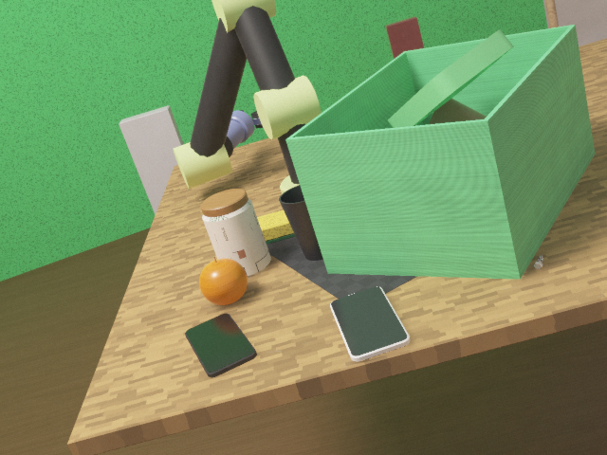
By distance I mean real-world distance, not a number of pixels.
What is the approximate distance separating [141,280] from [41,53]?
256.2cm

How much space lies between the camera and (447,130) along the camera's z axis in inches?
37.69

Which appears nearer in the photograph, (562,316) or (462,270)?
(562,316)

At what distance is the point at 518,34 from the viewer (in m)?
1.26

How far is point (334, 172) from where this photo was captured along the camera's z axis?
1.08 metres

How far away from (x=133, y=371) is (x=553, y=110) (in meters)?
0.70

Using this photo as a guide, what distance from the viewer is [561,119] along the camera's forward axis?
1152 mm

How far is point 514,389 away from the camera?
2015mm

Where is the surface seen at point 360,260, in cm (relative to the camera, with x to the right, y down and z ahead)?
(8.4, 4.8, 113.4)

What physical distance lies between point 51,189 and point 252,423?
2064 mm

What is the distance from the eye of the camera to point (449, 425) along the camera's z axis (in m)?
1.96

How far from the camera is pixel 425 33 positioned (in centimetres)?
395.3

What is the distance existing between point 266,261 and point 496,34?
0.49 m

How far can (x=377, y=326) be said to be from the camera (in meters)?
0.99

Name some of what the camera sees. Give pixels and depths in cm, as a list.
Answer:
- phone (369, 324): 99.8 cm

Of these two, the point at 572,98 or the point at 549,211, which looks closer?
the point at 549,211

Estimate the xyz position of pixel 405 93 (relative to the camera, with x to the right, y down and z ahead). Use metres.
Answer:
(0.180, -0.237, 1.374)

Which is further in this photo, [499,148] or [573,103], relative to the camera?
[573,103]
